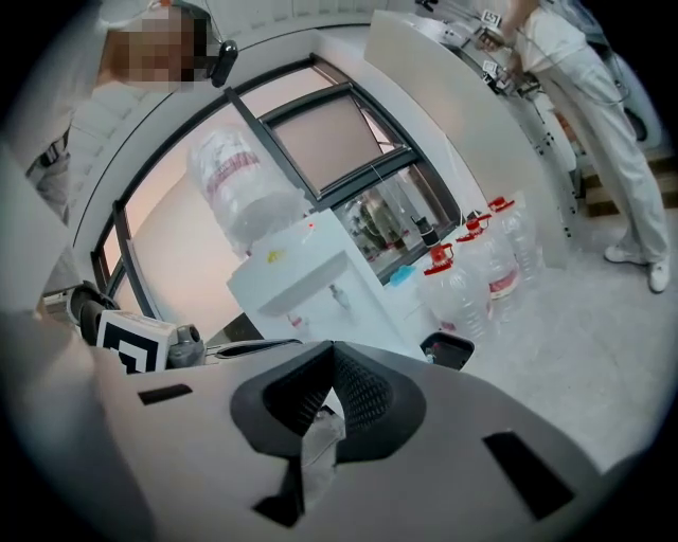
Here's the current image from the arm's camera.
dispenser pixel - (307, 275)
